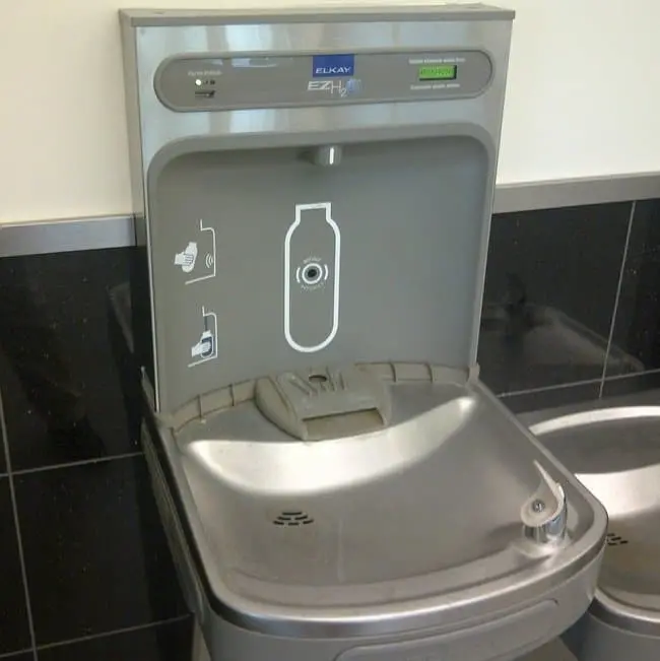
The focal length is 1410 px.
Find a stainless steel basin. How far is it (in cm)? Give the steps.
Position in the image: (378, 519)
Edge pixels: (186, 510), (603, 528)
Size in the image = sqrt((603 - 186)**2 + (528 - 510)**2) = 417 px
Physical size ~ 47.4 cm
Depth = focal length * physical size / size in the image = 1410 * 47.4 / 417 = 160.3 cm
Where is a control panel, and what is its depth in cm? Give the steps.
Position in the image: (319, 78)
Edge pixels: (157, 84), (489, 72)
Size in the image = sqrt((489 - 157)**2 + (84 - 72)**2) = 332 px
Physical size ~ 36.7 cm
Depth = focal length * physical size / size in the image = 1410 * 36.7 / 332 = 155.9 cm
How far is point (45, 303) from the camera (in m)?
1.675
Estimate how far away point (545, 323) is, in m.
1.978
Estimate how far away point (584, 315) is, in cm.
200.4
